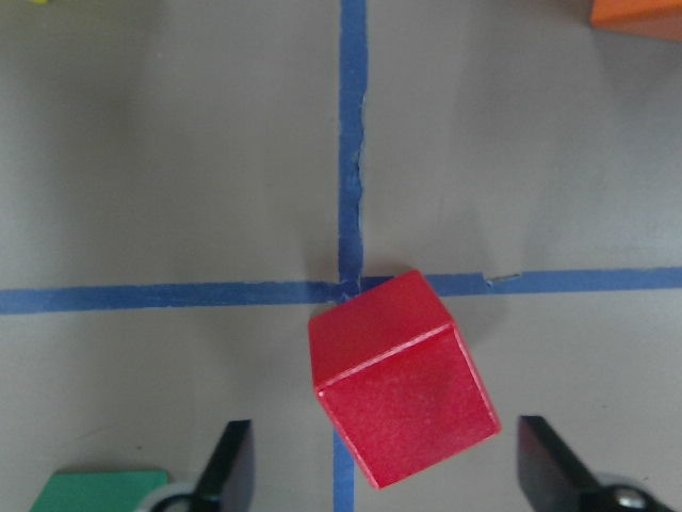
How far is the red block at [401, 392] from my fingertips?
approx. 0.6 inches
